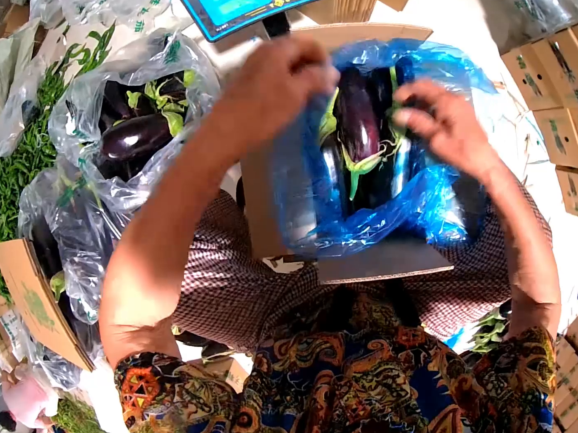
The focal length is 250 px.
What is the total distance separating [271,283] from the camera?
384 mm

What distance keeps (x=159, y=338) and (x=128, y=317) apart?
4.4 centimetres

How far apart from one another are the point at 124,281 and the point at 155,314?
1.95 inches

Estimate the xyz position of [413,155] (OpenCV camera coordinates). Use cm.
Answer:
(19.2, -9.7, 34.9)

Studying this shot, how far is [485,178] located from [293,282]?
12.64 inches

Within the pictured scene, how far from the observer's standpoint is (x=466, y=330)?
71.0 cm

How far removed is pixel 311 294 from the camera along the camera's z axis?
0.41 m

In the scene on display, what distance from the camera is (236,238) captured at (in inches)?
16.35

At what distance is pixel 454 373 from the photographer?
0.20 meters

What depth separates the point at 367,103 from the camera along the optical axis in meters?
0.34

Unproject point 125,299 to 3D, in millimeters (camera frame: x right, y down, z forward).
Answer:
(-144, 71, 181)

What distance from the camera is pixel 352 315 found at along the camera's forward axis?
353mm

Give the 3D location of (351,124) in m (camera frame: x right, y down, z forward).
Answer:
(0.091, -0.136, 0.350)

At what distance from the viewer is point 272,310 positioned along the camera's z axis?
1.283 feet

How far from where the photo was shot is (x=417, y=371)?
211mm
